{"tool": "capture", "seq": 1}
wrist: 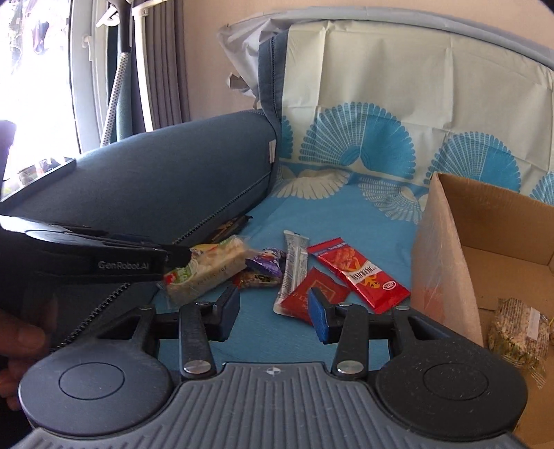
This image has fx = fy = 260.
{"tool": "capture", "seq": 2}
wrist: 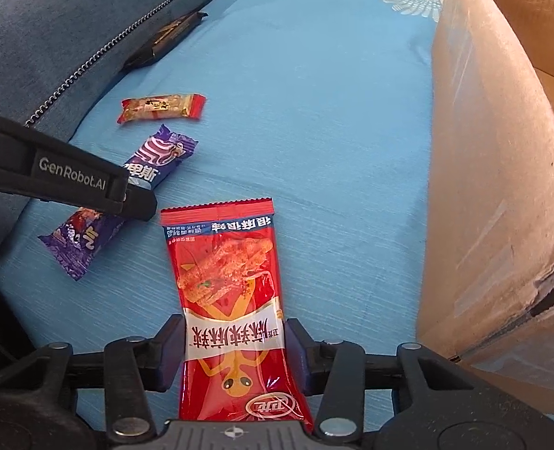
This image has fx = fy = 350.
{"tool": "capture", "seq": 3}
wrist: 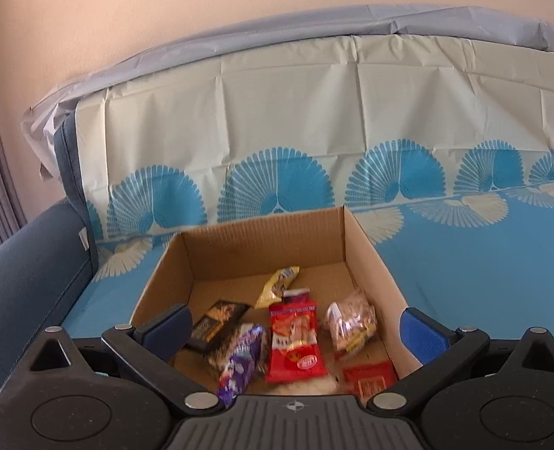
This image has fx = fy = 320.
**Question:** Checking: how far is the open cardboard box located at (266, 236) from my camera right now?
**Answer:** 0.510m.

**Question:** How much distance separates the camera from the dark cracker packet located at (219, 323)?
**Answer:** 0.378m.

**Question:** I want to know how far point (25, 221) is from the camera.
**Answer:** 0.951m.

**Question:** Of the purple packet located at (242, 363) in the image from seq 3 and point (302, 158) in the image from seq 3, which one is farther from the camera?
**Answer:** Point (302, 158) in the image from seq 3.

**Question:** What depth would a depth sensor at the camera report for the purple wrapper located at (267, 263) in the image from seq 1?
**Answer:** 0.267m.

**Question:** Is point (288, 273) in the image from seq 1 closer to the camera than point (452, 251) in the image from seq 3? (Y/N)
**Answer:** Y.

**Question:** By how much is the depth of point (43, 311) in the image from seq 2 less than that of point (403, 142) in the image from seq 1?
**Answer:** 0.338m.

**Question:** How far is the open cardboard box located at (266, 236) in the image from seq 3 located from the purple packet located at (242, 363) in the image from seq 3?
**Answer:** 0.241m.

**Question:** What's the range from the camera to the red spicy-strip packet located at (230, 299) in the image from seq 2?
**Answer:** 0.138m.

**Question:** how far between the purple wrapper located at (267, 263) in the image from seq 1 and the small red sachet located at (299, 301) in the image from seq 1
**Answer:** 0.054m.

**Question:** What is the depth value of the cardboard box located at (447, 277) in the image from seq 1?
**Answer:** 0.154m.

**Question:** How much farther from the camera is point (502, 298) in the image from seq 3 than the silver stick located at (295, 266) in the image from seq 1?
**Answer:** 0.075m.

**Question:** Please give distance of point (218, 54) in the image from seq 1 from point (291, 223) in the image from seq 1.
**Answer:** 0.751m.

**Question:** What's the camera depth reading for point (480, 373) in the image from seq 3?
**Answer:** 0.071m.

